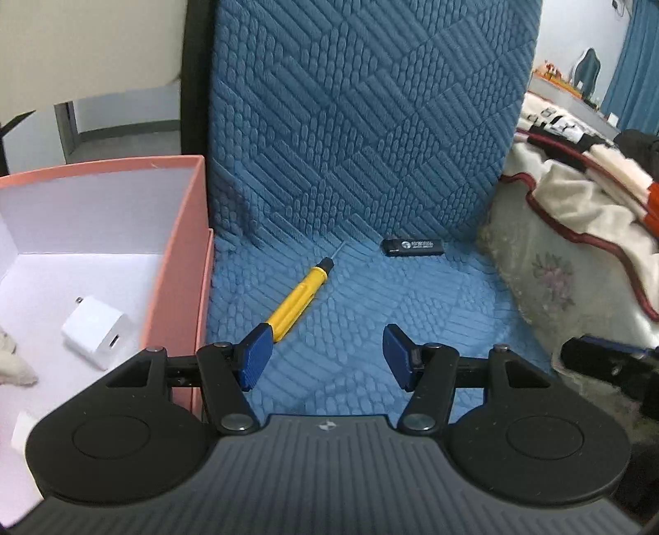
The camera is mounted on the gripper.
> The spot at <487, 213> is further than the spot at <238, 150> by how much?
roughly 0.121 m
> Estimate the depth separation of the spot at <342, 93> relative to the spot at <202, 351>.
roughly 0.167 m
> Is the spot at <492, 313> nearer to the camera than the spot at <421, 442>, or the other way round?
the spot at <421, 442>
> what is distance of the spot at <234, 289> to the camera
roughly 0.289 m
